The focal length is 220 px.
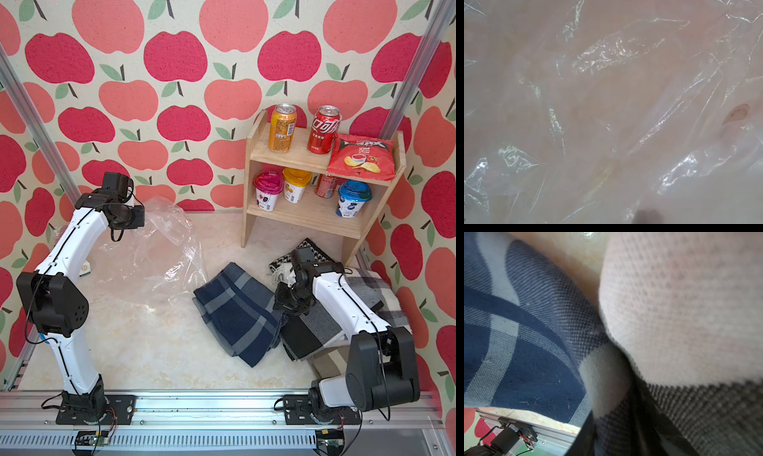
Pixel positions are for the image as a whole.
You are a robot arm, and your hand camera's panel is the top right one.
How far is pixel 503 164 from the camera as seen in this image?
0.313 meters

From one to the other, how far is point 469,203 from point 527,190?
0.233 feet

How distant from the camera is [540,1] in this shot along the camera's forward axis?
12.95 inches

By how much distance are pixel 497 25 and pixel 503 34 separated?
14 millimetres

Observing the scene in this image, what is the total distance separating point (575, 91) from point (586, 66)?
3.5 cm

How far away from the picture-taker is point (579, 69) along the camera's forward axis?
1.030 ft

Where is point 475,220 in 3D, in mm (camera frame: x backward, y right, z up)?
(-311, -168, -126)

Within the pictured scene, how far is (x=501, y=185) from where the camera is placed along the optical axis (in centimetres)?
31.1

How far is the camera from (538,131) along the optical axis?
1.024ft

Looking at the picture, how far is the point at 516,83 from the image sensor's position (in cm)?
32.1

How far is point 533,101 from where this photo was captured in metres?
0.316

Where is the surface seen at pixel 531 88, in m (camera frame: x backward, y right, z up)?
(-0.318, -0.109, 0.032)

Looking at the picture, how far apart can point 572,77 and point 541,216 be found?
17.4 centimetres

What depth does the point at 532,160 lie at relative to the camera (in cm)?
31.0

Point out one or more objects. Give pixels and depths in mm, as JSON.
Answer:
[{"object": "bag", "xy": [610, 77], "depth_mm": 308}]
